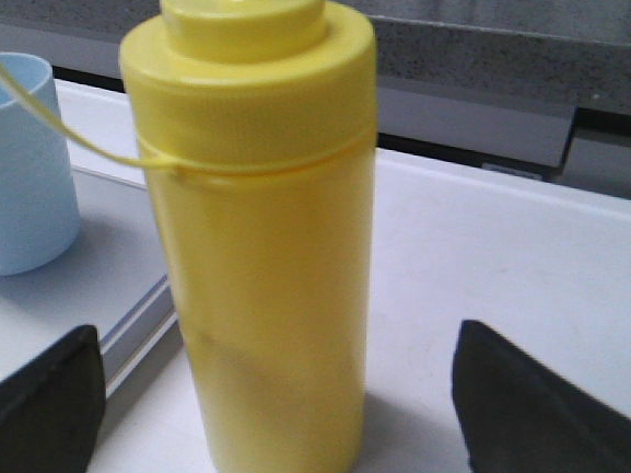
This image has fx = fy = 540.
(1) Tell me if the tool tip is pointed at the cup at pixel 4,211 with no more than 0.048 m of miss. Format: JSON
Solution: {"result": false}
